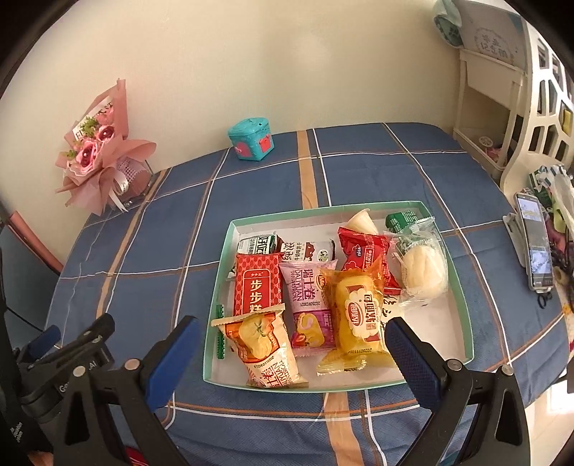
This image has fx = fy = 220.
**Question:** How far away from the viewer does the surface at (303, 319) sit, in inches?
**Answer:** 8.1 in

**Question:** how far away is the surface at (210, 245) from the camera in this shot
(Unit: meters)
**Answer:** 0.348 m

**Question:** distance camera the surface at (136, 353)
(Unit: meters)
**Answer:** 0.253 m

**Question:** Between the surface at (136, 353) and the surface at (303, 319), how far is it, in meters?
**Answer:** 0.272 m

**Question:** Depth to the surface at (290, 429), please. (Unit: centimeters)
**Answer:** 17.3 cm

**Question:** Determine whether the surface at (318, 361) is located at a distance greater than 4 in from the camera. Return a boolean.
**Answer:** true

